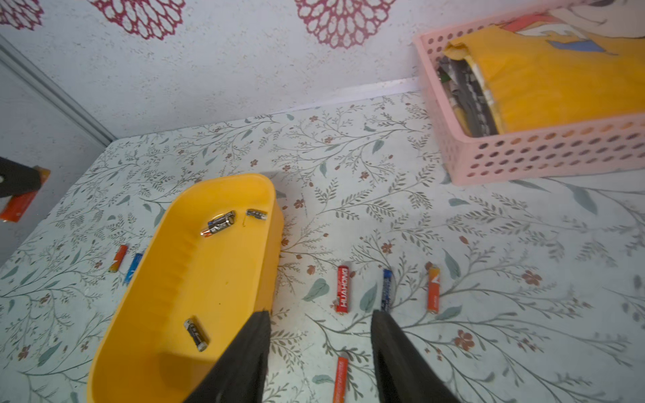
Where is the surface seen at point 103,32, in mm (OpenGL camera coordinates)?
(-438, 312, -454)

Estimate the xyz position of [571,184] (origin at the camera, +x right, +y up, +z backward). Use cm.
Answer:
(29.3, 1.3, -26.1)

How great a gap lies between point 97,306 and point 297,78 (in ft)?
1.660

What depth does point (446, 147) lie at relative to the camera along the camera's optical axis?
0.305 metres

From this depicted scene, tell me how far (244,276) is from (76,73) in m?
0.647

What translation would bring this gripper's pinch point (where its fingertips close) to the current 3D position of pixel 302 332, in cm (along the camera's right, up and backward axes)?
(-1.9, -8.9, -15.3)

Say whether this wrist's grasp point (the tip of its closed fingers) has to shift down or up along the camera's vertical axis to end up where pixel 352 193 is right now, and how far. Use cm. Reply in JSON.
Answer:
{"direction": "up", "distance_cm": 5.6}

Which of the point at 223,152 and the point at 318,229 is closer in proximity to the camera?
the point at 318,229

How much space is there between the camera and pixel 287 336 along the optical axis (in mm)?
250

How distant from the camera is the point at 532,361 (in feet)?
0.627

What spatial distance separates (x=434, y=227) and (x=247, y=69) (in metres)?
0.461

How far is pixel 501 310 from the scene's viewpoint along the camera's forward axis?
215 millimetres

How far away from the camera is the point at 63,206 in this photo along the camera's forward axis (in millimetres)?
519

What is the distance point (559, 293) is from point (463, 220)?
9.8cm

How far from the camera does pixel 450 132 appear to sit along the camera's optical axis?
0.243m

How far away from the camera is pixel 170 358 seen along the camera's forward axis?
0.265m

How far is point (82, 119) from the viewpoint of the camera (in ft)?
2.036

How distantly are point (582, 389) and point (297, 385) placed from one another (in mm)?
234

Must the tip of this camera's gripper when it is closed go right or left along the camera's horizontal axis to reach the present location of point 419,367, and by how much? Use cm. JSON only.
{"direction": "right", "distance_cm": 2.8}

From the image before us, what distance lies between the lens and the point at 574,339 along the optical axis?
19.2 centimetres

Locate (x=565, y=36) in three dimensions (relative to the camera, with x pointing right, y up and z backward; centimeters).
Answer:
(29.2, 17.7, -26.6)

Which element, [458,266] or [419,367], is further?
[458,266]

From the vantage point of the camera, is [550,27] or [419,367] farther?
[550,27]

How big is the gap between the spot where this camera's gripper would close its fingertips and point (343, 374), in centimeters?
16.0

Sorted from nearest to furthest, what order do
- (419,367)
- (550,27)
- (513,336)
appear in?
(419,367)
(513,336)
(550,27)

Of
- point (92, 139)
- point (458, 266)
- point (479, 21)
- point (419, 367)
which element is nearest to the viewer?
point (419, 367)

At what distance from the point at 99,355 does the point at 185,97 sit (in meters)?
0.508
